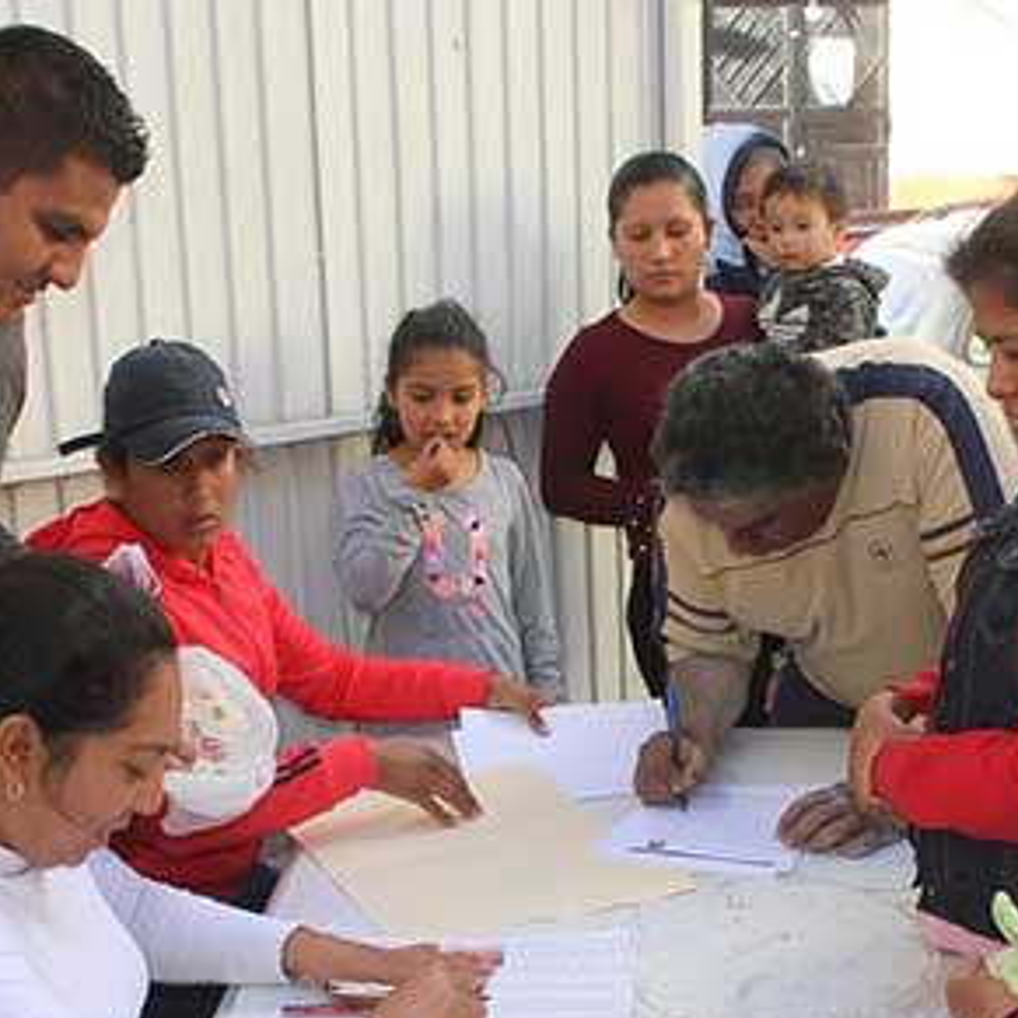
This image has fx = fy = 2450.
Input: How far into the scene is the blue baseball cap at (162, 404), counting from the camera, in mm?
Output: That's 2603 mm.
